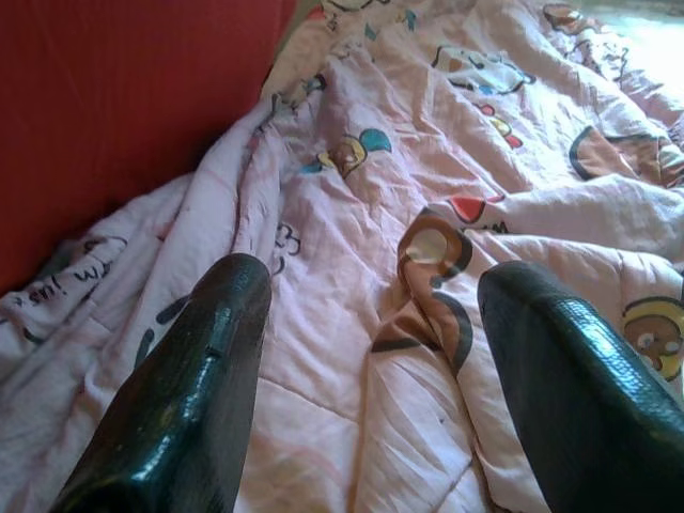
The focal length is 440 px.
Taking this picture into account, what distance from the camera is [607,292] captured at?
0.369 m

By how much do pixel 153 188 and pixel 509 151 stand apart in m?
0.473

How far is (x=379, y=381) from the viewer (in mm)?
351

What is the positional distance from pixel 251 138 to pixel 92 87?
0.289 m

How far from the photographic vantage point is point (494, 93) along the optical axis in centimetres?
75.7

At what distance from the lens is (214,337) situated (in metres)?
0.067

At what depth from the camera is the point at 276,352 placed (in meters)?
0.380

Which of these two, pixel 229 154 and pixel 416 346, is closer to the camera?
pixel 416 346

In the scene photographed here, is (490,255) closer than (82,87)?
No

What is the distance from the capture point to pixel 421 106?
0.692 metres

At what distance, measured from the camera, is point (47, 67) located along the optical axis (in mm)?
265

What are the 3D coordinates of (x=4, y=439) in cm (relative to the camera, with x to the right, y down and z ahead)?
(-22.9, 12.3, 29.0)

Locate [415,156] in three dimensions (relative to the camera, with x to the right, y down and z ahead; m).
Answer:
(0.102, -0.143, 0.609)

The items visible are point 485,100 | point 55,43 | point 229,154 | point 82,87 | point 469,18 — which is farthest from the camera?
point 469,18

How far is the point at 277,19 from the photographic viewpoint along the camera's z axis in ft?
1.802

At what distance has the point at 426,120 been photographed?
672 mm

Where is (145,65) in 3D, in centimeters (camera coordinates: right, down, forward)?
(-16.0, -15.6, 34.7)

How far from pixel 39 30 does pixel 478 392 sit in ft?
1.210

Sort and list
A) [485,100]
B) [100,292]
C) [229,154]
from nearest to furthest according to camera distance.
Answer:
1. [100,292]
2. [229,154]
3. [485,100]

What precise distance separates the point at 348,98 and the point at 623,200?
39.4 cm

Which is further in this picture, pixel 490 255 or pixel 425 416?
pixel 490 255

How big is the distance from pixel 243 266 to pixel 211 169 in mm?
423

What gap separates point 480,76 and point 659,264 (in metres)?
0.544
